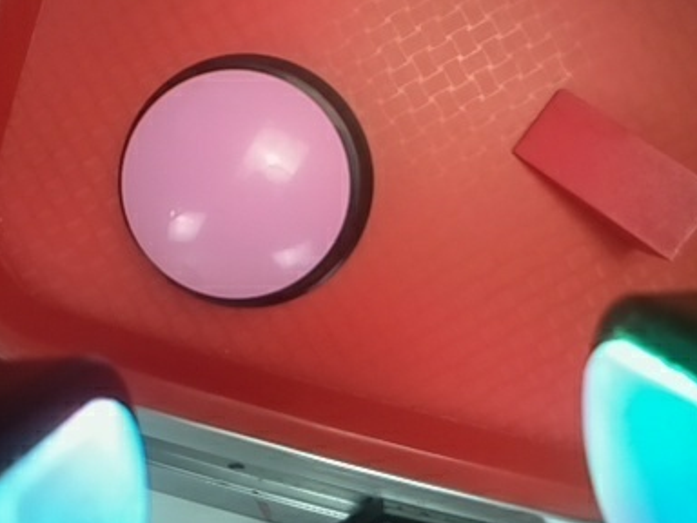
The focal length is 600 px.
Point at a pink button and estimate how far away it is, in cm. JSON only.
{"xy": [247, 160], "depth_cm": 18.1}
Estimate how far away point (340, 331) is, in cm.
21.8
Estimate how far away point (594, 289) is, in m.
0.222
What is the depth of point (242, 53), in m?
0.203
